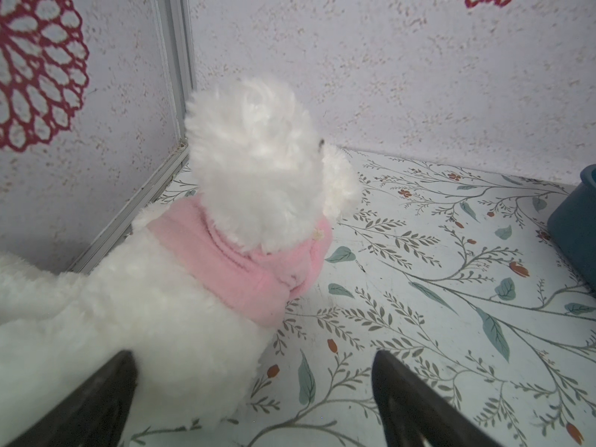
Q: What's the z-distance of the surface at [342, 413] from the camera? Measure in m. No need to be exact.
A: Around 0.17 m.
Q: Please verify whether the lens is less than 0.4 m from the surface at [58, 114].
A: Yep.
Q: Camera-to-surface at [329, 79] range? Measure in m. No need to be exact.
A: Around 0.39 m.
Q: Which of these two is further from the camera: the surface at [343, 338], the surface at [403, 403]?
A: The surface at [343, 338].
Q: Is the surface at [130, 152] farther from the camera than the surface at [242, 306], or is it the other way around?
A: The surface at [130, 152].
